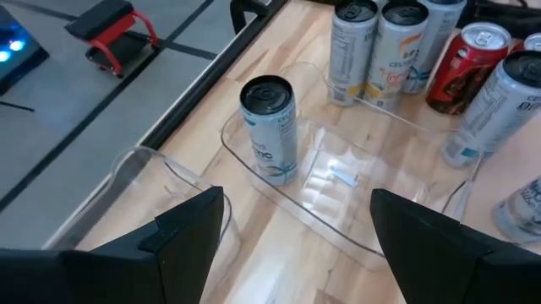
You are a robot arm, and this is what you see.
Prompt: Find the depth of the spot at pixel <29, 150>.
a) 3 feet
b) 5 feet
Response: b)

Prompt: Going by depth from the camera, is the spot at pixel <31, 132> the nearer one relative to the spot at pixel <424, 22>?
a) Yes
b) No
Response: b)

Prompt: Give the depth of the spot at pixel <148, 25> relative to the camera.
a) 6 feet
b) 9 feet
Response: a)

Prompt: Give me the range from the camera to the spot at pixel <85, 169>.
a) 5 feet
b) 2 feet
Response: a)

